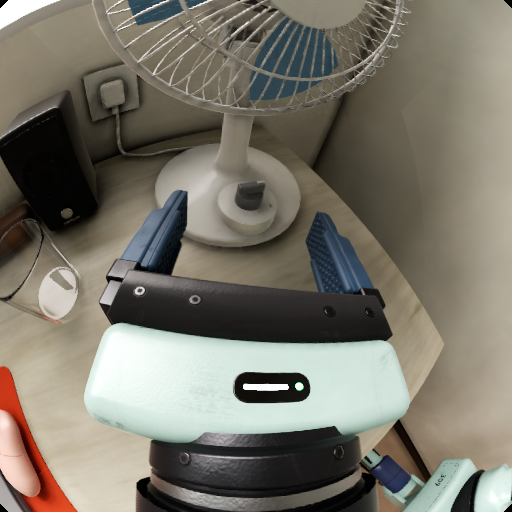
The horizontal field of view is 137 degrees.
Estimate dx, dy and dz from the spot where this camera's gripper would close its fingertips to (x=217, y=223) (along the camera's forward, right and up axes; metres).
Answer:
(0.088, -0.040, 0.009)

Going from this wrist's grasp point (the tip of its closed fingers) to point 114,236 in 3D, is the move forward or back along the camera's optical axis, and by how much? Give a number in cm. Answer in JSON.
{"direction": "forward", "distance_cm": 7.5}

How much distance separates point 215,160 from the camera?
0.865 feet

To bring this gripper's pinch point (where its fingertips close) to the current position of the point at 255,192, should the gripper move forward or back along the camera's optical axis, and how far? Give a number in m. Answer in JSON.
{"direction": "forward", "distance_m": 0.077}

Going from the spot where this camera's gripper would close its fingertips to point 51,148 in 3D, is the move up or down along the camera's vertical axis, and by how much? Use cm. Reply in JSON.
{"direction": "up", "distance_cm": 8.4}

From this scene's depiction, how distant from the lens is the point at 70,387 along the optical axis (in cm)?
13.0

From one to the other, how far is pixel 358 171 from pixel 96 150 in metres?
0.663

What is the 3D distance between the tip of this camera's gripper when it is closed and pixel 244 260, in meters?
0.099

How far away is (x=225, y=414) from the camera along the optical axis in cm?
3.8

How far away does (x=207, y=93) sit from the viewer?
0.314 metres

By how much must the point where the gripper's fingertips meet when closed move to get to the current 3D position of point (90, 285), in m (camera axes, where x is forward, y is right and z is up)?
(0.039, -0.183, -0.061)

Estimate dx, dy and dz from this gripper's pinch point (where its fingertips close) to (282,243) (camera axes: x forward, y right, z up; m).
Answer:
(0.115, 0.037, -0.012)

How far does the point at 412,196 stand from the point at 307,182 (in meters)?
0.341

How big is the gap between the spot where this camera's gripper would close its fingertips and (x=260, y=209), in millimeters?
91

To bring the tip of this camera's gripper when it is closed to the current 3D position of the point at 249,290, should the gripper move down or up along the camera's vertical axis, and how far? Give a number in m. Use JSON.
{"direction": "down", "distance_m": 0.039}

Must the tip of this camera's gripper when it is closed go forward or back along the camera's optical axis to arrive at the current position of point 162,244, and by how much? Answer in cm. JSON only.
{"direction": "back", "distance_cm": 5.9}

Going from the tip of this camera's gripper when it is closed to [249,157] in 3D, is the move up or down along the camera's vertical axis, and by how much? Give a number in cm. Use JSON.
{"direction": "up", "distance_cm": 11.7}

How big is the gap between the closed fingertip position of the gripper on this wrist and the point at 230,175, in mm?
128

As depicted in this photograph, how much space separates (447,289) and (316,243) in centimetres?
57.6

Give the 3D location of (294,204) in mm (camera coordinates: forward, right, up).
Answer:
(283, 52, 70)
